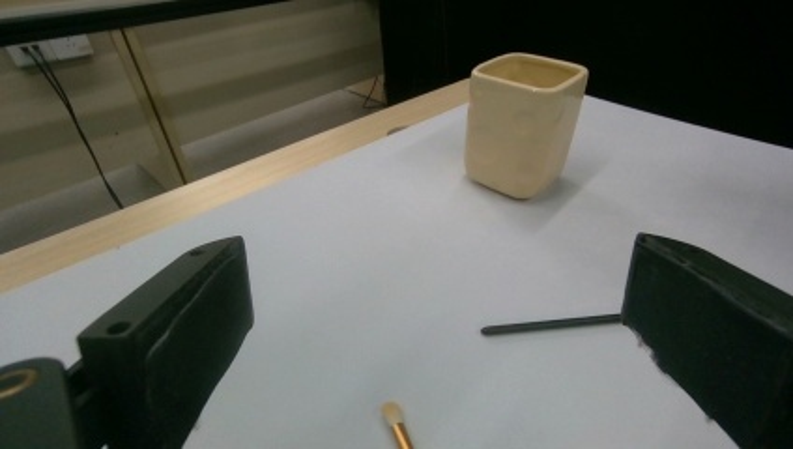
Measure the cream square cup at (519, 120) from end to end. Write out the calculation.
Real size ≈ 13.4 cm
Endpoints: (503, 194), (534, 55)
Size in pixels = sqrt((534 - 503)^2 + (194 - 55)^2) = 142 px
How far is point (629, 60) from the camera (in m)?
0.760
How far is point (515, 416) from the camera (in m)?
0.227
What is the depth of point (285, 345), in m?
0.267
